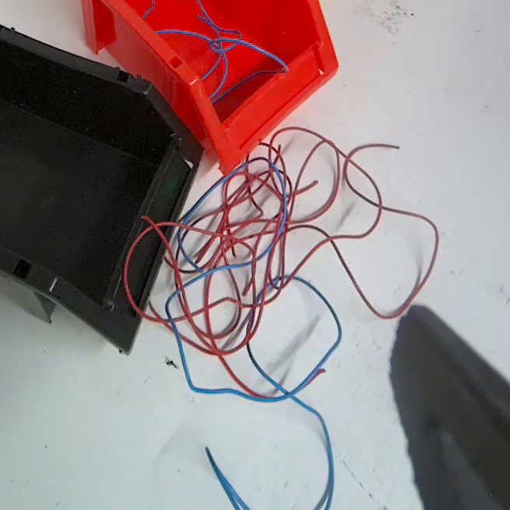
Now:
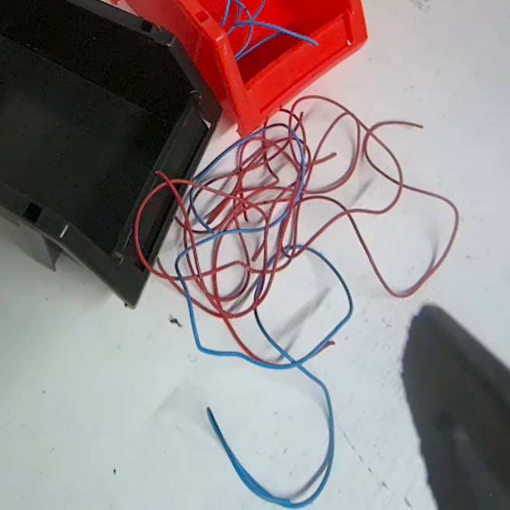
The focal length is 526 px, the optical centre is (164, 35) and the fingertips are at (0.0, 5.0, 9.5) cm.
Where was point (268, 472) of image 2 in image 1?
[271, 507]
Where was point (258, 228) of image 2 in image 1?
[246, 263]
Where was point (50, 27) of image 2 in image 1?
[32, 84]
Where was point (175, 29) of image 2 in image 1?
[151, 76]
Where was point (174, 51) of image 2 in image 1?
[151, 98]
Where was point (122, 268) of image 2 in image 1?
[114, 316]
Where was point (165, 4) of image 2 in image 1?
[141, 52]
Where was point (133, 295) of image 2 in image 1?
[127, 341]
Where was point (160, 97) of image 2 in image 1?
[144, 141]
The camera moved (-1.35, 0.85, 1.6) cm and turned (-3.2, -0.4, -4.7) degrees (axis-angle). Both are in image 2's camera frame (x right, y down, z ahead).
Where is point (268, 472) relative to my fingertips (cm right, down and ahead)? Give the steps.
In image 1: (271, 507)
Lens distortion: small, but non-square pixels can throw off triangulation
Depth ≈ 25.6 cm
Right of the camera ≈ 5.1 cm
Down from the camera ≈ 20.0 cm
From the fingertips = (right, down, depth) - fingertips = (5.1, 20.0, 25.6) - (0.0, 5.0, 9.5) = (5.1, 15.0, 16.1) cm
Between the fingers? no
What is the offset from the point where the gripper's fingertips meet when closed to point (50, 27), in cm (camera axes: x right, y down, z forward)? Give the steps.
In image 1: (32, 84)
Lens distortion: small, but non-square pixels can throw off triangulation
Depth ≈ 33.9 cm
Right of the camera = (x - centre x) × depth / focal length = (50 - 164) × 33.9 / 526 = -7.3 cm
Down from the camera = (y - centre y) × depth / focal length = (27 - 35) × 33.9 / 526 = -0.5 cm
From the fingertips = (right, down, depth) - fingertips = (-7.3, -0.5, 33.9) - (0.0, 5.0, 9.5) = (-7.3, -5.5, 24.4) cm
Between the fingers? no
